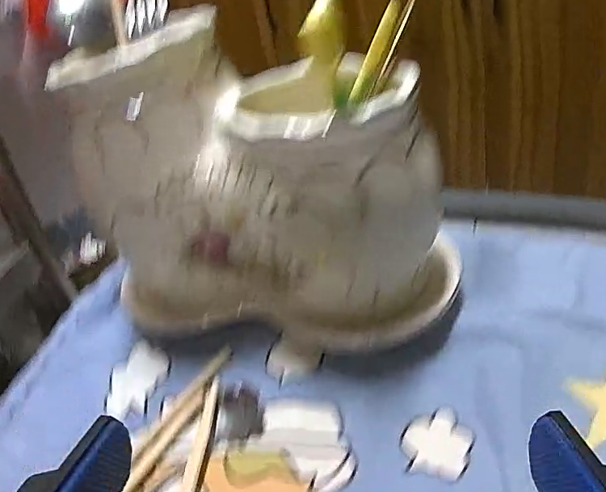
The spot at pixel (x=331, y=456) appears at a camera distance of 19.0 cm.
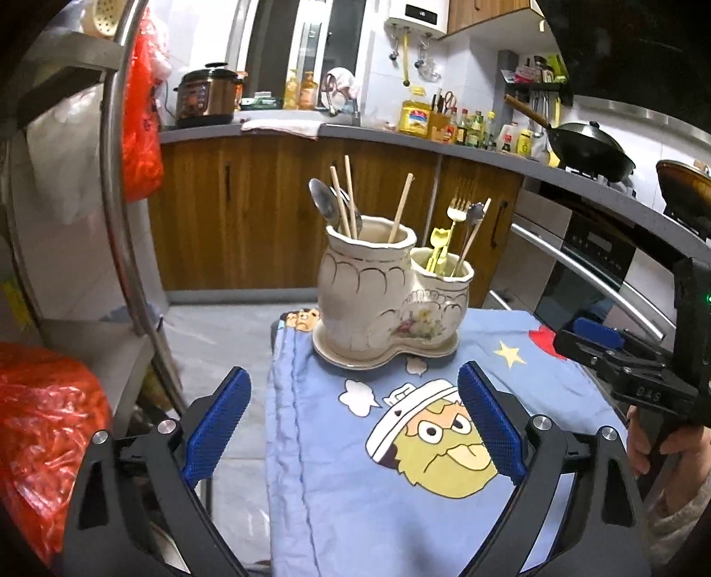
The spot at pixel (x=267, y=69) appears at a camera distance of 113.9 cm.
